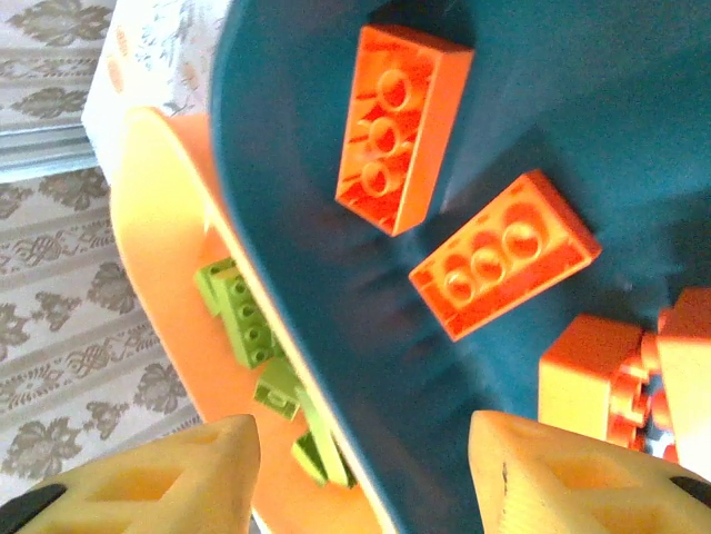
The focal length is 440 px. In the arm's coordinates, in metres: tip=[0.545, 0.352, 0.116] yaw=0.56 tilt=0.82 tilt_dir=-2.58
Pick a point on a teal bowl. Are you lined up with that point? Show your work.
Teal bowl: at (368, 278)
Where the gripper would land if lowered straight down: (552, 291)
Offset right in the picture ≈ -0.062 m
Offset up in the picture ≈ -0.007 m (measured parallel to the ground, though from here the point appears above the landing spot)
Picture right, in the arm's axes = (cos(yaw), sin(yaw)) = (cos(0.56), sin(0.56)) = (0.847, 0.531)
Picture up, in the arm's axes = (-sin(yaw), cos(yaw)) = (-0.531, 0.847)
Move = offset right * picture right + offset up * picture up = -0.062 * (0.847, 0.531) + (-0.007) * (-0.531, 0.847) = (-0.049, -0.039) m
New position = tip + move = (0.545, 0.352) + (-0.049, -0.039) = (0.496, 0.313) m
Distance to move = sqrt((-0.049)^2 + (-0.039)^2) = 0.063 m
Lined up (within 0.02 m)? 0.063 >= 0.02, so no
